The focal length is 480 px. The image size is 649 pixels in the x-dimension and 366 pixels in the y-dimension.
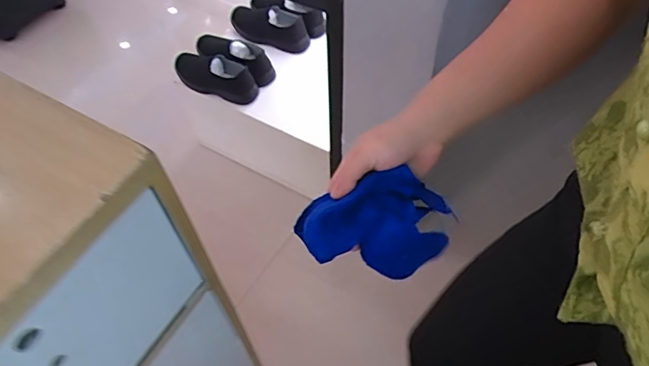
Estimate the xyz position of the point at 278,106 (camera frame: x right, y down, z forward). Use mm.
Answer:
(-150, -249, 1562)

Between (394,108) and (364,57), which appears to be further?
(394,108)

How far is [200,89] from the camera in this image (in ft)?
5.08

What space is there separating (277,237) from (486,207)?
40.50 inches

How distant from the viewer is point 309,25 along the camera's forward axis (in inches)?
64.60

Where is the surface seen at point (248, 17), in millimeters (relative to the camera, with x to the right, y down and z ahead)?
(-267, -580, 1693)

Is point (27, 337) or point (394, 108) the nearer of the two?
point (27, 337)

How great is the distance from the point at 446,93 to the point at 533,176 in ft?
0.81

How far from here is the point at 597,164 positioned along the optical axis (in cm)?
41.3

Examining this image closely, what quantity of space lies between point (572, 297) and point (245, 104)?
1194mm

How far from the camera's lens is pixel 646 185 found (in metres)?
0.25

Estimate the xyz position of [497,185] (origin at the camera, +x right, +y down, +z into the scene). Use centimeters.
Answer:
(22.1, 0.3, 61.9)

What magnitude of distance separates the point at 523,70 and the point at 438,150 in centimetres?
10.3

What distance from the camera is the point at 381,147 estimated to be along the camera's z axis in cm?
43.8

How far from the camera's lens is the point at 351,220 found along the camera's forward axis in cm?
44.8

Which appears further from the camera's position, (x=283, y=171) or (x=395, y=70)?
(x=283, y=171)

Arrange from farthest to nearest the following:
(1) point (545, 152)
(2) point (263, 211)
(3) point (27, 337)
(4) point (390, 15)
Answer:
(2) point (263, 211) > (4) point (390, 15) > (1) point (545, 152) > (3) point (27, 337)

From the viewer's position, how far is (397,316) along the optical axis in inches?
45.48

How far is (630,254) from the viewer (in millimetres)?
270

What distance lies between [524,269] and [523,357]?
0.13m

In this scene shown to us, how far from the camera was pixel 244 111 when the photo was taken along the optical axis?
1497mm

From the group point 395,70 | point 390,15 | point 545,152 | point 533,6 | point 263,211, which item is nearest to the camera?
point 533,6

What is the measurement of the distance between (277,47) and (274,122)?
1.000 feet
